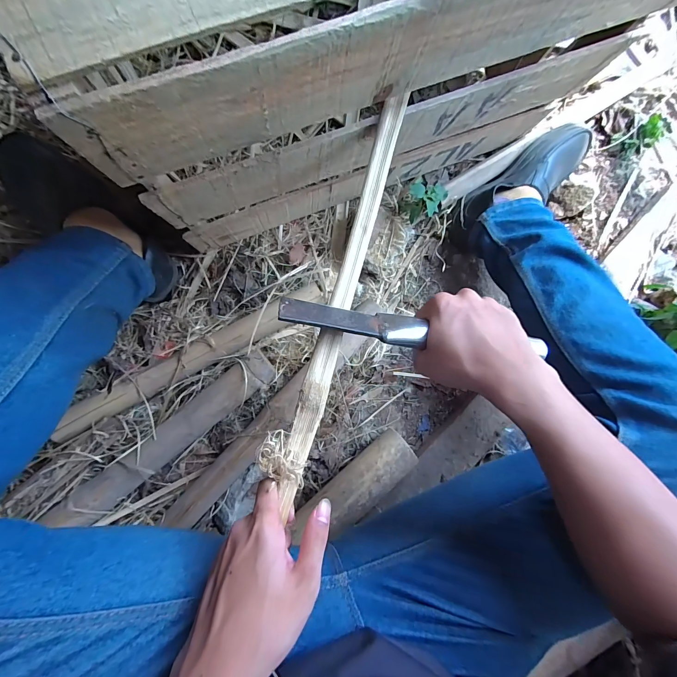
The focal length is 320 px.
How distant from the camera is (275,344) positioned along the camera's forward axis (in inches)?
20.83

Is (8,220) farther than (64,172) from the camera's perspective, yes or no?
Yes

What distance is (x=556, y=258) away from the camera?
17.04 inches

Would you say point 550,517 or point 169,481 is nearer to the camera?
point 550,517

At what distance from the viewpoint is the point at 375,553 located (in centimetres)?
34.9

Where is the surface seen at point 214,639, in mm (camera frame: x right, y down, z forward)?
(-82, 199, 209)

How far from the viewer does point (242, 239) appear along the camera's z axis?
0.53 metres

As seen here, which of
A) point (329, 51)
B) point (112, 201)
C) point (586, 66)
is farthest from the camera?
point (112, 201)

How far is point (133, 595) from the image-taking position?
0.782 ft

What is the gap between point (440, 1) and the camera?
214 mm

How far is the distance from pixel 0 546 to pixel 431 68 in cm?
48.8

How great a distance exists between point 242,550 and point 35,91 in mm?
320

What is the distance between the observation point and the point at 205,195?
338mm

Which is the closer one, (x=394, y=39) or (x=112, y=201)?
(x=394, y=39)

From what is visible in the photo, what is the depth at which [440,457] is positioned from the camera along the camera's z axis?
543mm

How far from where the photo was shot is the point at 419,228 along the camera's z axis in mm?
558

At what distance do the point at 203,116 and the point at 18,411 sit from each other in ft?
0.93

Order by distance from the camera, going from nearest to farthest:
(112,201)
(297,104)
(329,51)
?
(329,51), (297,104), (112,201)

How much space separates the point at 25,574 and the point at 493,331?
14.83 inches

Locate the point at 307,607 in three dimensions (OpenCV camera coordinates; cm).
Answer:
(-2.3, 19.7, 23.1)

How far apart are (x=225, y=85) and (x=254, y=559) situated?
0.33 m

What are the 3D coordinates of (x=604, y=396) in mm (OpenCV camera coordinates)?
(293, 64, 347)

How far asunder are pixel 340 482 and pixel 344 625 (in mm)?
193
